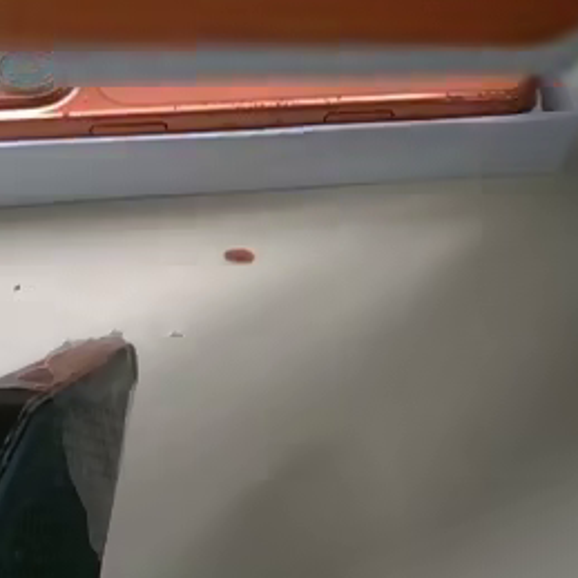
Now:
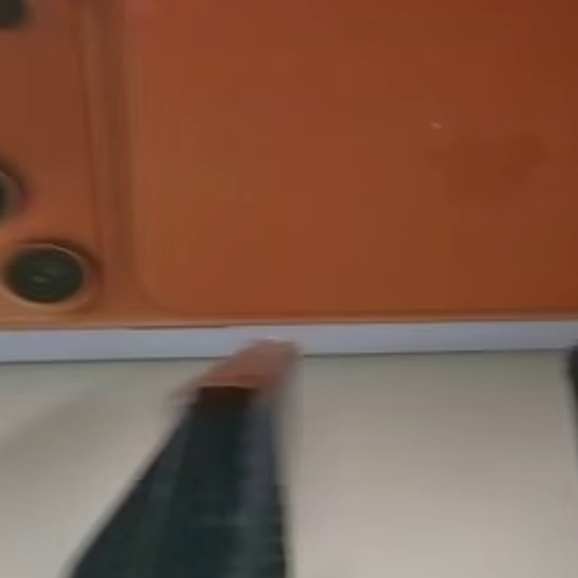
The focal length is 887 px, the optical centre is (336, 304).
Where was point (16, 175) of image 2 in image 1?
moved
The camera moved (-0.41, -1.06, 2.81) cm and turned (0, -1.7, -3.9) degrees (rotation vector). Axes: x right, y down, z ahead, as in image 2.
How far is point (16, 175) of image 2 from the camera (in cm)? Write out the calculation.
Match in image 1: it moved, so can't triangulate
Depth by eye ≈ 13.0 cm
